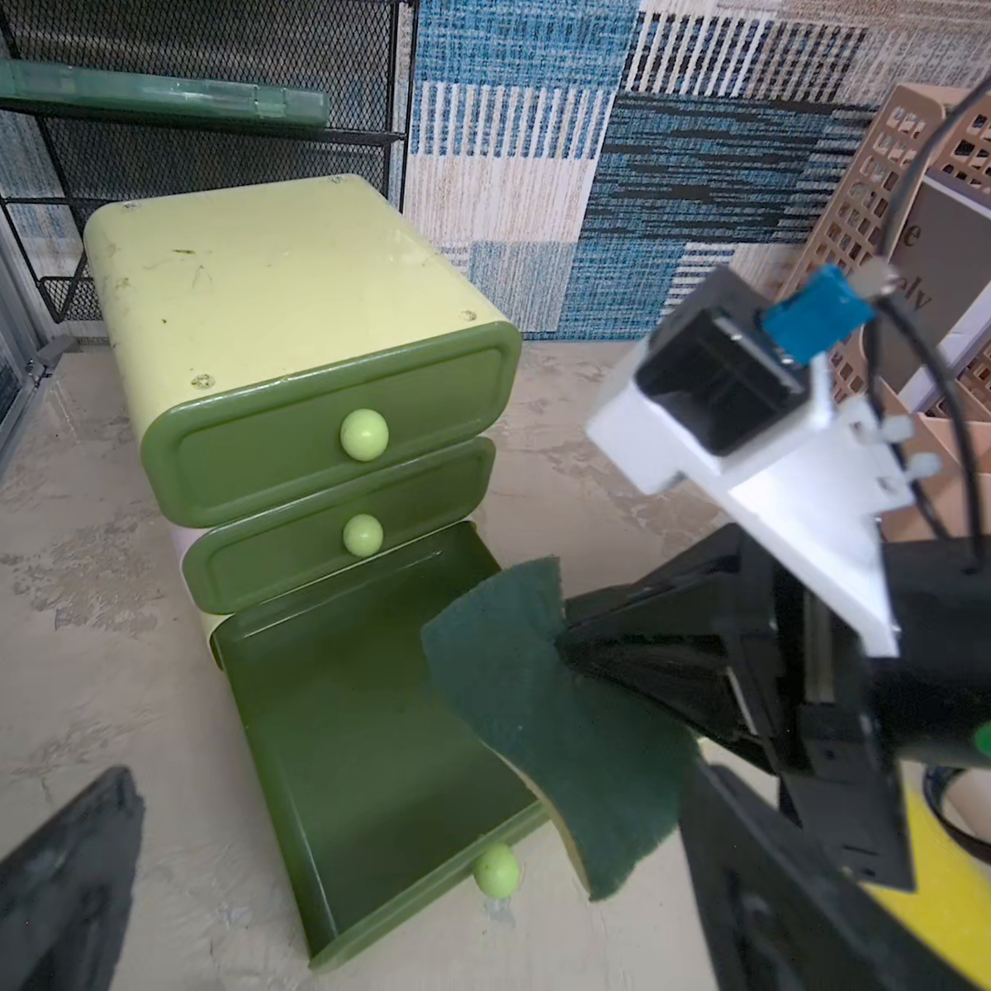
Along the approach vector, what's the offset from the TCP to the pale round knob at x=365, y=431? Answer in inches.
Around 7.8 in forward.
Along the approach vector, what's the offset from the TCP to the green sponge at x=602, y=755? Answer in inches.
Around 3.1 in forward.
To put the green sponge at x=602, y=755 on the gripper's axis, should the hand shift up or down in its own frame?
The gripper should go down.
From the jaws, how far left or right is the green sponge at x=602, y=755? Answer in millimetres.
Something like 68 mm to the right.
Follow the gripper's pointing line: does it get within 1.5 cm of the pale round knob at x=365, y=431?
nope
